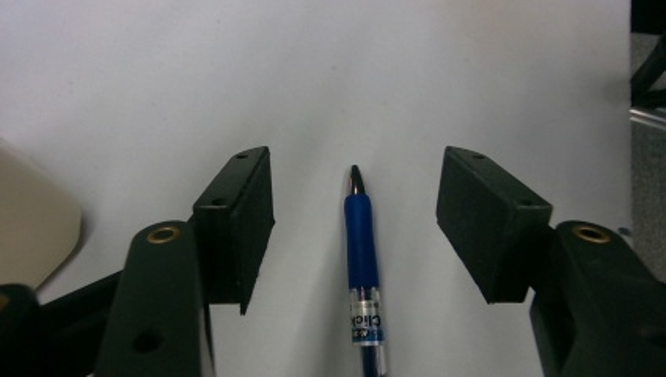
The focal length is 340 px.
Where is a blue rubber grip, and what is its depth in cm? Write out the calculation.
Position in the image: (362, 256)
Edges: (355, 196), (364, 286)
Apparent span = sqrt((364 - 355)^2 + (286 - 196)^2) = 90 px
Actual span: about 3.7 cm
Distance from the camera = focal length * actual span / apparent span = 340 * 3.7 / 90 = 14.0 cm
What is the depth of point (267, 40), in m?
0.192
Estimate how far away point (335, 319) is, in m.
0.131
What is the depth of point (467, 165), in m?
0.093
